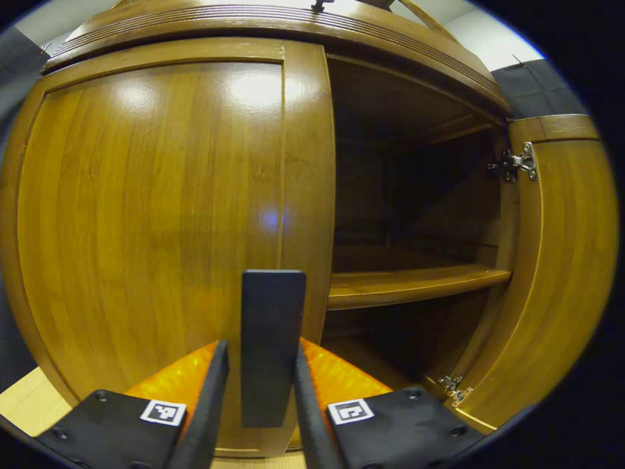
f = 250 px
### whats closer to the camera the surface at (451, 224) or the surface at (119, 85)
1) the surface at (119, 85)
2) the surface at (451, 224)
1

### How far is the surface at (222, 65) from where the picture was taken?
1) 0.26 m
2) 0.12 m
2

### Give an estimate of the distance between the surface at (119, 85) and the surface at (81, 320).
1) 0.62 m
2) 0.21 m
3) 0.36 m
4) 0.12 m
2

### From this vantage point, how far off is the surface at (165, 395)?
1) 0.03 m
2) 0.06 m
2

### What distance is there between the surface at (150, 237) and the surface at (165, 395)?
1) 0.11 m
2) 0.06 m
1

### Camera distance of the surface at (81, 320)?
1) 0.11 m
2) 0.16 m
1

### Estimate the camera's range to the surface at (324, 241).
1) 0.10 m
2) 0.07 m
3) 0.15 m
3

